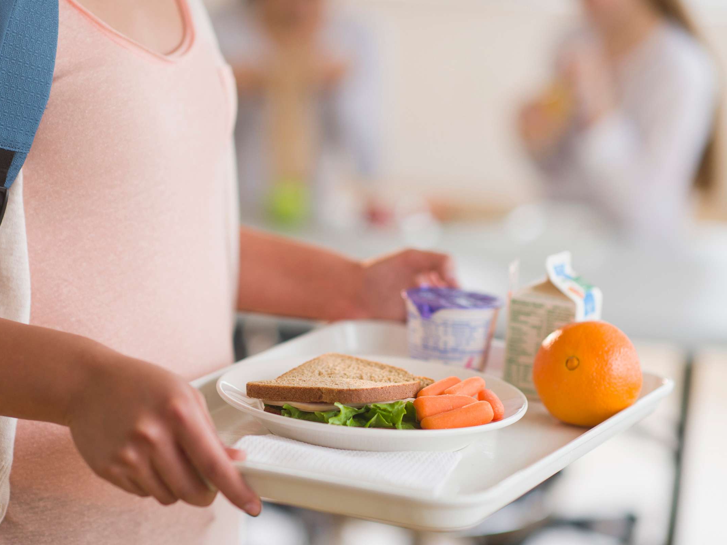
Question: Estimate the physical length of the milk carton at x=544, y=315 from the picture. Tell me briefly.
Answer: It measures roughly 0.105 meters.

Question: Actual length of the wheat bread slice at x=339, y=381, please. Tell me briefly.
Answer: It comes to about 0.134 meters.

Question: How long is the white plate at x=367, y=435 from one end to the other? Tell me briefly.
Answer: 0.207 meters end to end.

